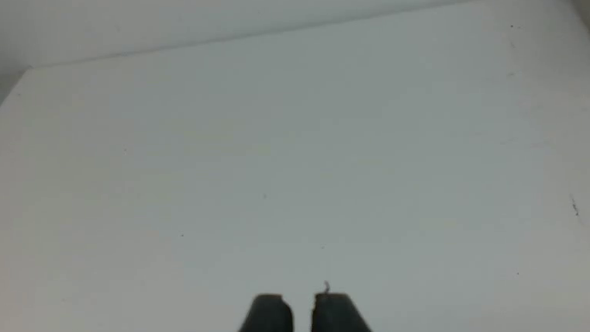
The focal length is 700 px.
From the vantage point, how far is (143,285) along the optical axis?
1.172 ft

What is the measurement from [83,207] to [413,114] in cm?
21.1

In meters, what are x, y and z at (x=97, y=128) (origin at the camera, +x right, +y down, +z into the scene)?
(-0.141, -0.027, 0.499)

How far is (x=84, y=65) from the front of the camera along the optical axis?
589 millimetres

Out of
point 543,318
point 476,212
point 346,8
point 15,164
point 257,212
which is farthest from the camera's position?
point 346,8

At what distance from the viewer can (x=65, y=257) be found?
38.8cm

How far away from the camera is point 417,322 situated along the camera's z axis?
1.004 ft

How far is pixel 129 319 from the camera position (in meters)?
0.34

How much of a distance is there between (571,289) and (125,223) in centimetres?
23.9

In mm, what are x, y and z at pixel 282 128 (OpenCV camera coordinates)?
(-8, -24, 453)

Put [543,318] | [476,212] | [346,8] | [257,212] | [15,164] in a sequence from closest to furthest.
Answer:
[543,318]
[476,212]
[257,212]
[15,164]
[346,8]

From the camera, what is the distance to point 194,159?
1.454ft

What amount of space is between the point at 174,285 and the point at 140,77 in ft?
0.80

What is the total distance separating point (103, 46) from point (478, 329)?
41.2 centimetres

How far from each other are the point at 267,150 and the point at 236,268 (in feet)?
0.34

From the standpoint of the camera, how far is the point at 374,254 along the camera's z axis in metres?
0.34

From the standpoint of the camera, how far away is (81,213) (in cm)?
41.8

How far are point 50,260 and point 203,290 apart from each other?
0.10 metres

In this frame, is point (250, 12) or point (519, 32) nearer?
point (519, 32)

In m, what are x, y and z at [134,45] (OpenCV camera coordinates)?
(-0.135, -0.101, 0.587)

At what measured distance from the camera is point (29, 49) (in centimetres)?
58.9

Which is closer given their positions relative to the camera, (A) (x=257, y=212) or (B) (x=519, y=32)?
(A) (x=257, y=212)
